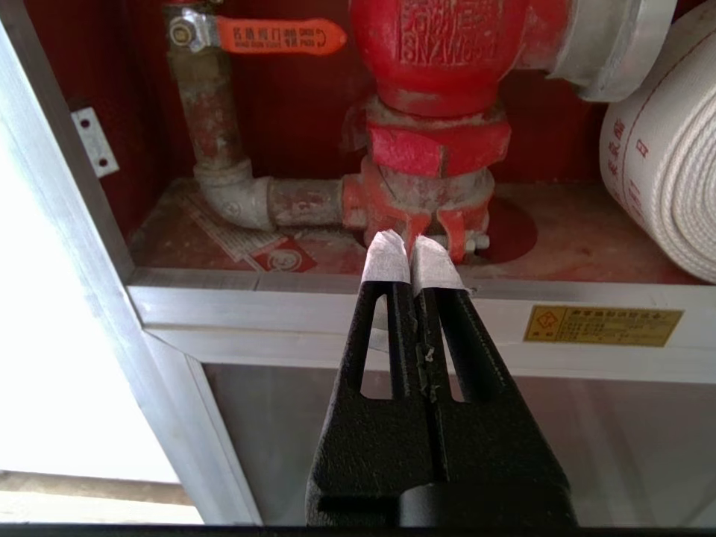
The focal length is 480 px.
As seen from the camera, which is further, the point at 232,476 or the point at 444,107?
the point at 232,476

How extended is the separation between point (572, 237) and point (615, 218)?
0.044 metres

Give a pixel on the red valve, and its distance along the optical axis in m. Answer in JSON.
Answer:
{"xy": [438, 53], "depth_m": 0.241}

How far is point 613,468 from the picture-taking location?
41.2cm

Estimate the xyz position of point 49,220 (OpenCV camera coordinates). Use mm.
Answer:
(-182, -28, 288)

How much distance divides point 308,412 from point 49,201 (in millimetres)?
242

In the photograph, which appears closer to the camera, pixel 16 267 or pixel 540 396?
pixel 540 396

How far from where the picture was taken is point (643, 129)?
0.944 feet

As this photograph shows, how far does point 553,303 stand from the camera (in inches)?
11.56

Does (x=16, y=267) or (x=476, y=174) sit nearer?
(x=476, y=174)

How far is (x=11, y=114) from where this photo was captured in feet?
0.791

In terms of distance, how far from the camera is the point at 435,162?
28.4 cm

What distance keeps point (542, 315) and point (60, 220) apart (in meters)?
0.295

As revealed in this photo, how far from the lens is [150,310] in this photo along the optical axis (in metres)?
0.332

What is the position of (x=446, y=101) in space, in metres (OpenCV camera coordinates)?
(0.049, -0.093, 0.269)

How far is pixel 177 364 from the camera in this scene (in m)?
0.369

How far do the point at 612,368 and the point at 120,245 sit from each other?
0.335m

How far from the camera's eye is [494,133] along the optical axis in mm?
287
